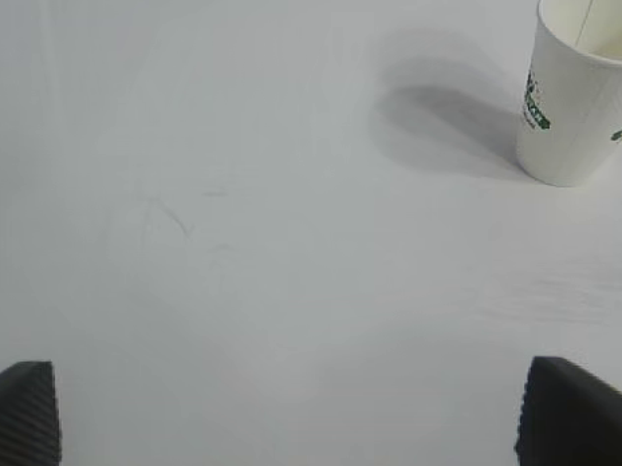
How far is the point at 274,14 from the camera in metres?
0.605

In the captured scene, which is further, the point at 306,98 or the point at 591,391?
the point at 306,98

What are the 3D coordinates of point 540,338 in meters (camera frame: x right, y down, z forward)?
(0.136, 0.062, 0.413)

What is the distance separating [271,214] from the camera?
1.540 feet

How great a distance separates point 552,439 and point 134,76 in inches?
19.78

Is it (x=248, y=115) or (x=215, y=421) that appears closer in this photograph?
(x=215, y=421)

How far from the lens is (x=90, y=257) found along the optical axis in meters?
0.447

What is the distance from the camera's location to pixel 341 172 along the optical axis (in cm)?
49.4

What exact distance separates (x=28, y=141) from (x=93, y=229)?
0.340ft

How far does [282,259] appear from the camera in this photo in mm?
447

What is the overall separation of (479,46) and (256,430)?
373 mm

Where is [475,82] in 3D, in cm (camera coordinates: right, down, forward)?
(12.9, -11.9, 55.2)

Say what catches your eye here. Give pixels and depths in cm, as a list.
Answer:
- cup [601, 74]: 40.0 cm

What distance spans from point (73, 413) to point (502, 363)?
245mm

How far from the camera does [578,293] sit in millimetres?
432

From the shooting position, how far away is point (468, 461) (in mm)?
369

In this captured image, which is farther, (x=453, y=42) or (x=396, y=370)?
(x=453, y=42)

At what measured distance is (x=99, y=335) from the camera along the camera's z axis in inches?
16.24
